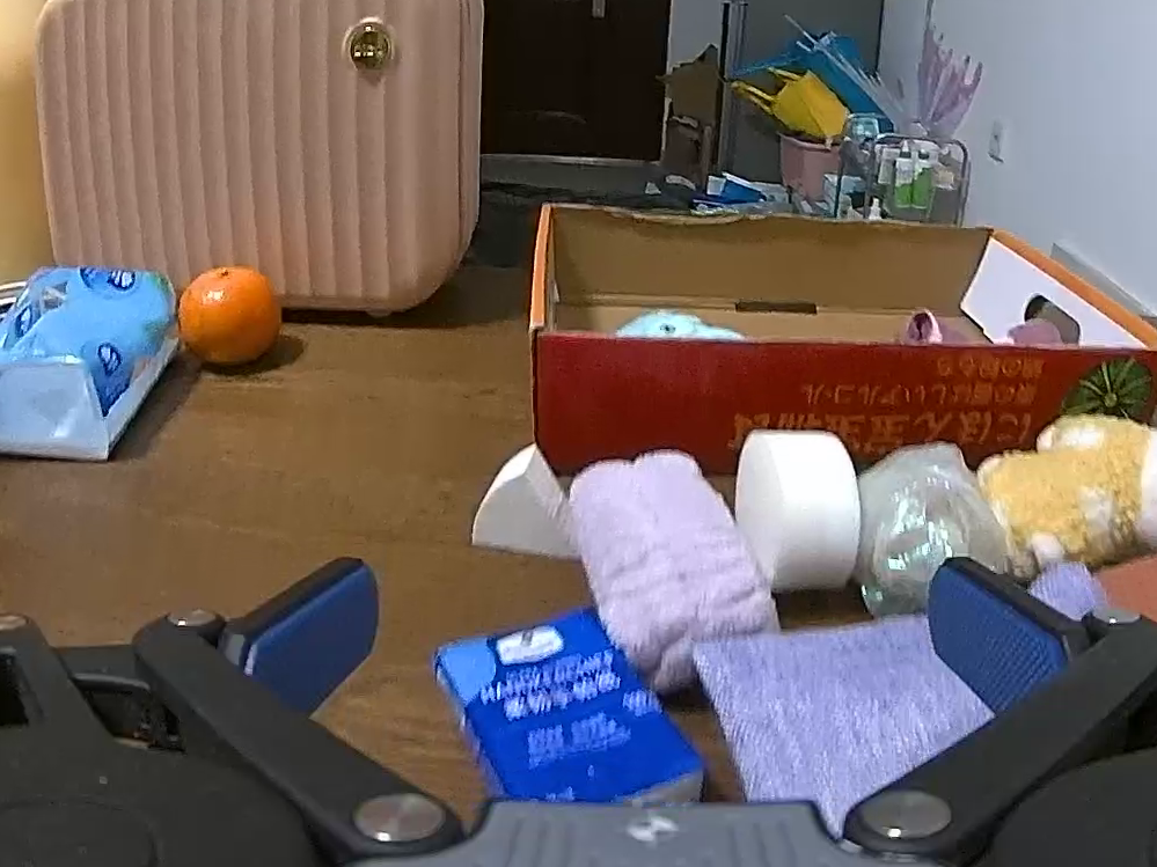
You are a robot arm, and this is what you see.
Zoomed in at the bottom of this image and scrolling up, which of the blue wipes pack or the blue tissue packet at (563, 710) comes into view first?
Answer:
the blue tissue packet
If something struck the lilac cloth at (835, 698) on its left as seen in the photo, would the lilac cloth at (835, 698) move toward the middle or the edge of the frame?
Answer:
the edge
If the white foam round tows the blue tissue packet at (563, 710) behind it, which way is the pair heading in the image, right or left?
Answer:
right
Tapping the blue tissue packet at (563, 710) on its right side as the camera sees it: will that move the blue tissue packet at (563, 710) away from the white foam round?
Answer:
yes
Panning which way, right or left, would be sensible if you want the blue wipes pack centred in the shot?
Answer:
left
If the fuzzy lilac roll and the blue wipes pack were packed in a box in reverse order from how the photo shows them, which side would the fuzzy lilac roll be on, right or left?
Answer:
left
